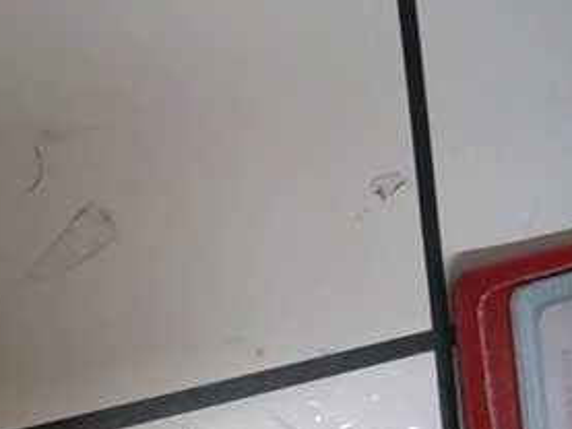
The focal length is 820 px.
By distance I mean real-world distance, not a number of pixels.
| Euclidean distance point (x=250, y=104) to point (x=195, y=306) | 0.035 m |
| lens-to-point (x=457, y=335) distance | 0.156 m |
| point (x=461, y=221) depth value | 0.157 m |
| foreground pick, point (x=19, y=386) vs point (x=407, y=242) | Point (x=19, y=386) |
| point (x=250, y=5) range from camera | 0.137 m |
